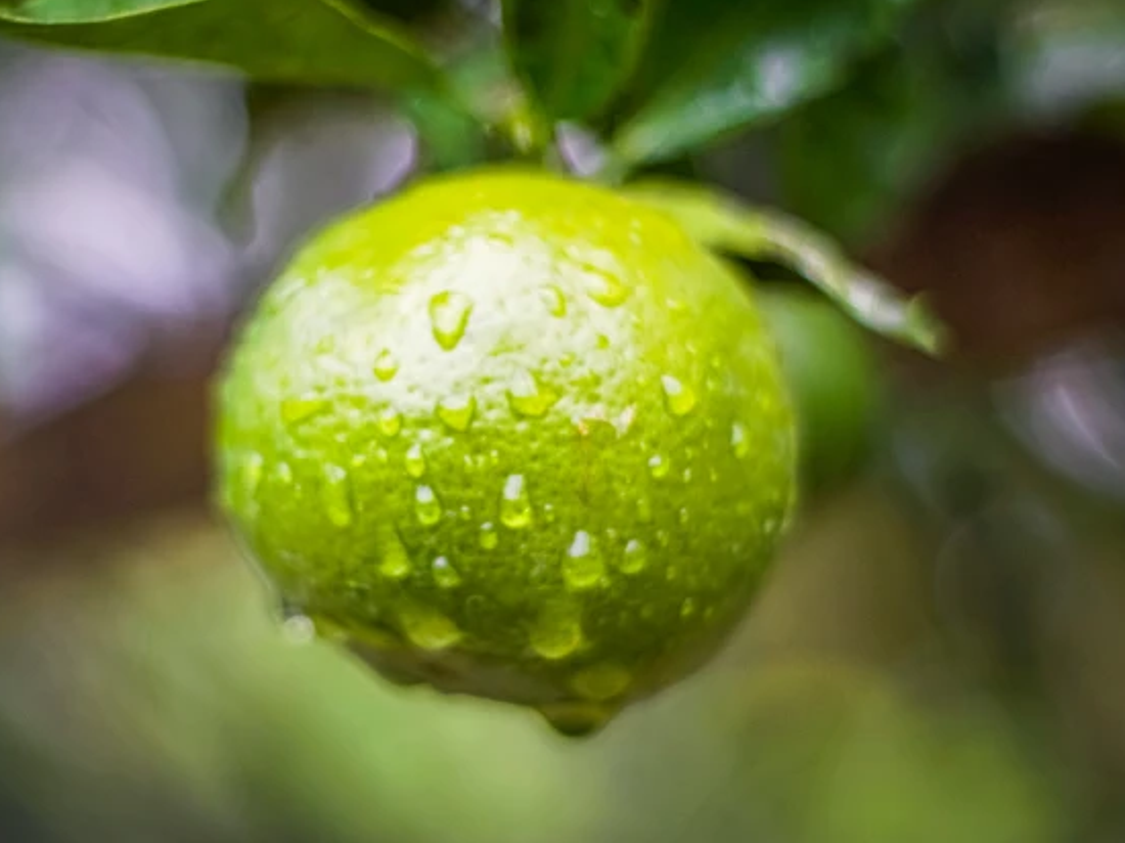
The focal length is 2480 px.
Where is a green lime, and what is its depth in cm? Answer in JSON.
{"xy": [510, 445], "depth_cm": 18.8}
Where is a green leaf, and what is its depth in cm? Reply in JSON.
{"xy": [209, 27], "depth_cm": 19.2}
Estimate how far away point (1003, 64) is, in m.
0.287
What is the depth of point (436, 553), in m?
0.189
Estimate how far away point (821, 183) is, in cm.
24.6
